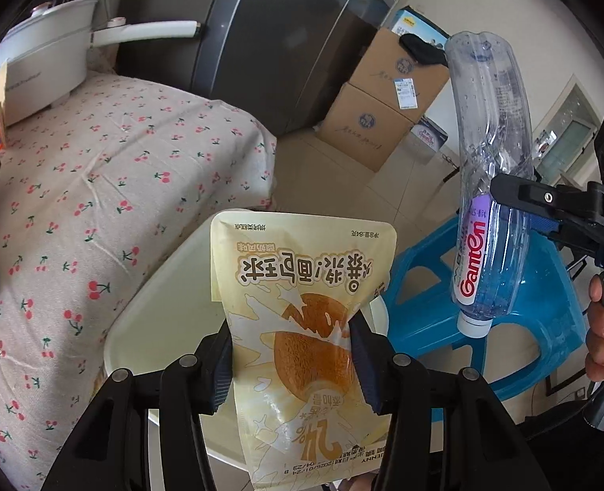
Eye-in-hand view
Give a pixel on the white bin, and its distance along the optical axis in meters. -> (161,301), 0.189 m
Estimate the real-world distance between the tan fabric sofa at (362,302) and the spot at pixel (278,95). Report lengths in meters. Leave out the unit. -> Can't see any tan fabric sofa.
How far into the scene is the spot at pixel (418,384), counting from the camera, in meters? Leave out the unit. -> 0.061
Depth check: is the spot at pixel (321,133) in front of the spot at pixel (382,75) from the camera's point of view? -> No.
